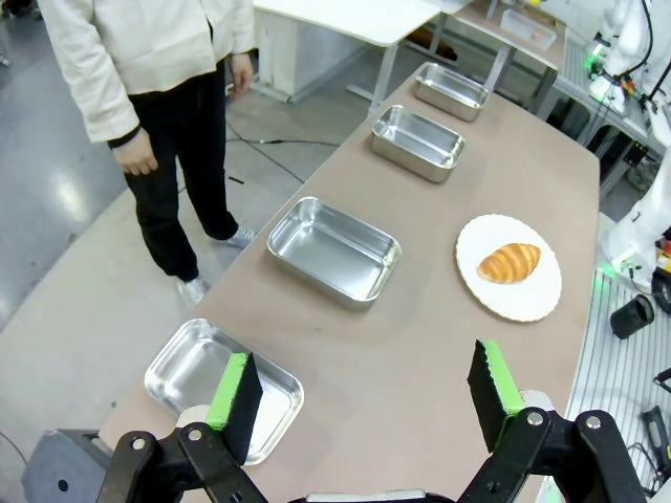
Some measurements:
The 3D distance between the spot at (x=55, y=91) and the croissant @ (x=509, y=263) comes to 10 ft.
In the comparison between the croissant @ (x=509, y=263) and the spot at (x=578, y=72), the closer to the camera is the croissant @ (x=509, y=263).
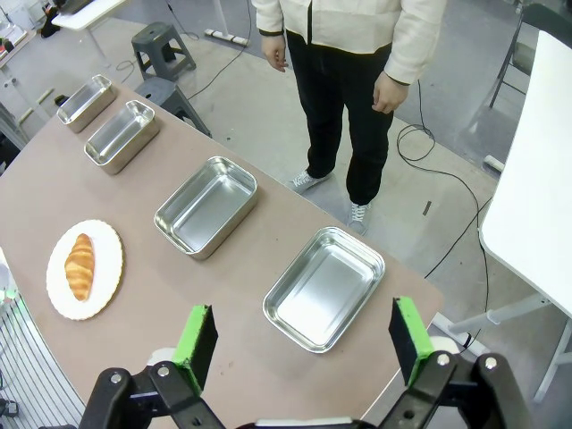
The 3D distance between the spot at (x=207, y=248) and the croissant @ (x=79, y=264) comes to 1 ft.
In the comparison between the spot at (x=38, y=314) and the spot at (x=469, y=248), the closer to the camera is the spot at (x=38, y=314).
